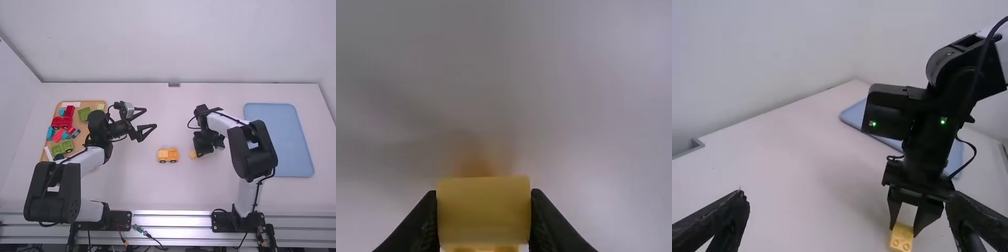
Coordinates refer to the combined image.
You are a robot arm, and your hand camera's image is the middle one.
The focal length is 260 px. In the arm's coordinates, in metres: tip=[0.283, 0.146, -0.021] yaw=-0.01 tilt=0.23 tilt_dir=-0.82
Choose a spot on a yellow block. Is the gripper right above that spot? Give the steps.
Yellow block: at (484, 211)
Spot straight below the gripper: (485, 204)
Offset right in the image: about -0.002 m
Offset up in the image: about 0.008 m, after correcting for the viewing angle (in raw pixels, the point is below the landing spot)
Image right, in the arm's axes = (cos(yaw), sin(yaw)) = (cos(-0.01), sin(-0.01)) = (1.000, -0.010)
Image up, in the arm's axes = (-sin(yaw), cos(yaw)) = (0.010, 1.000)
Move = offset right * image right + offset up * image up = -0.002 * (1.000, -0.010) + 0.008 * (0.010, 1.000) = (-0.002, 0.008) m
New position = tip + move = (0.283, 0.146) + (-0.002, 0.008) = (0.281, 0.154) m
Length of the move = sqrt((-0.002)^2 + 0.008^2) = 0.008 m
Lined up (within 0.02 m)? 0.008 < 0.02, so yes
